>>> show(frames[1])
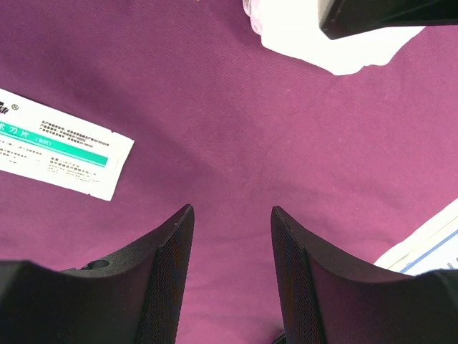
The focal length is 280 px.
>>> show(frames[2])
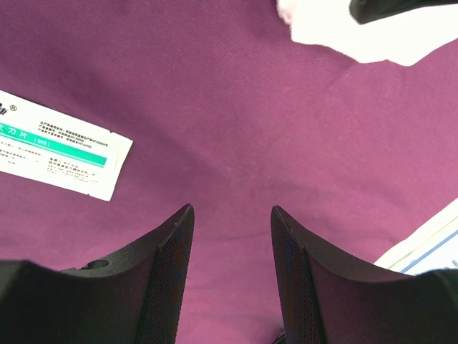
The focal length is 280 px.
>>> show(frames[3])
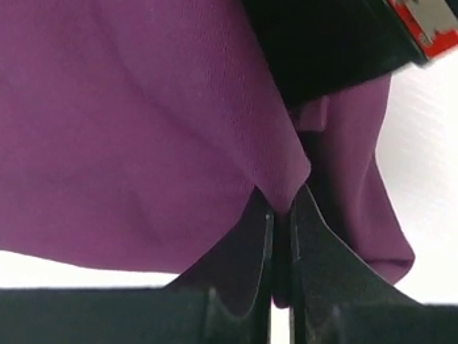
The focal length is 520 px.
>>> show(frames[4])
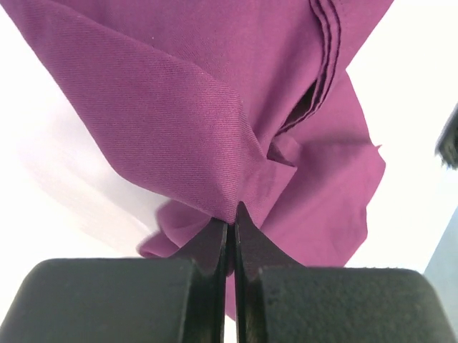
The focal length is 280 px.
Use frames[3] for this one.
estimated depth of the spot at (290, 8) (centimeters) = 12.8
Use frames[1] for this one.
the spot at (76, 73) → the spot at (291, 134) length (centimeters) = 13.9
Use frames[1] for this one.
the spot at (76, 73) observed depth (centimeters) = 15.2
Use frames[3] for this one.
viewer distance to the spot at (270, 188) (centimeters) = 13.7
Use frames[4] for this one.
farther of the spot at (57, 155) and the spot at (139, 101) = spot at (57, 155)
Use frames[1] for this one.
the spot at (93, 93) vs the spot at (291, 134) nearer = spot at (93, 93)
